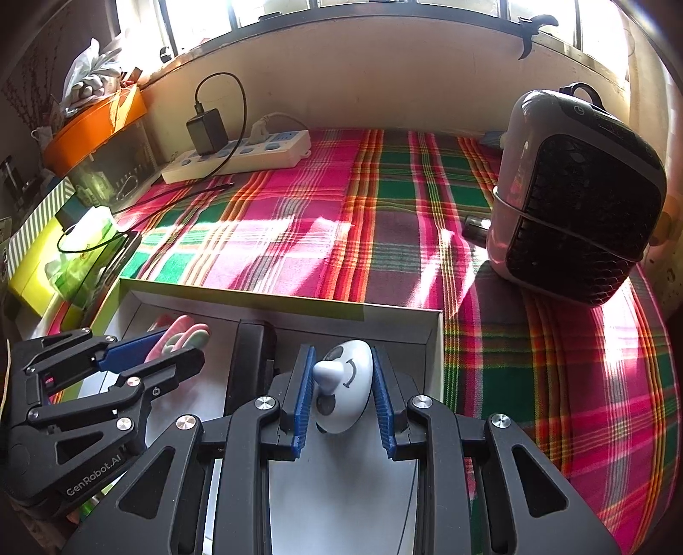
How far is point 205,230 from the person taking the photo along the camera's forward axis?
239 mm

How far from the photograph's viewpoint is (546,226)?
0.110 meters

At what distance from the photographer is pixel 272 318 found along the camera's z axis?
0.149 meters

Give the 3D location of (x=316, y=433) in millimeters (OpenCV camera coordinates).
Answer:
(-12, 75, 119)

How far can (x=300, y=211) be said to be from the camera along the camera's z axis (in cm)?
23.2

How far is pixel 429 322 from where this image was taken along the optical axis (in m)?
0.122

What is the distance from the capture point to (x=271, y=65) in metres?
0.292

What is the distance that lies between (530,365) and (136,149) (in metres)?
0.666

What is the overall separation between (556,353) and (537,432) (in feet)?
0.178

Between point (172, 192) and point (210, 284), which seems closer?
point (210, 284)

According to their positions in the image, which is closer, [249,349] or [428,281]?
[249,349]

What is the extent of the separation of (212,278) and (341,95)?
1.085ft

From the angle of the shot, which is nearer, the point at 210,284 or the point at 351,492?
the point at 351,492

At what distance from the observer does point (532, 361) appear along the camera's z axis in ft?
0.409

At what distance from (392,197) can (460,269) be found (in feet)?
0.332

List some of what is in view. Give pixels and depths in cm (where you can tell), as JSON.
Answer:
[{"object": "orange bin", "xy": [94, 124]}, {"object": "white smiley-face hook", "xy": [343, 384], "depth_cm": 10.1}]

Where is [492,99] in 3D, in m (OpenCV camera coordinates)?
(0.225, -0.275, 0.264)

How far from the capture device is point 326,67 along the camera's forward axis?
290 millimetres
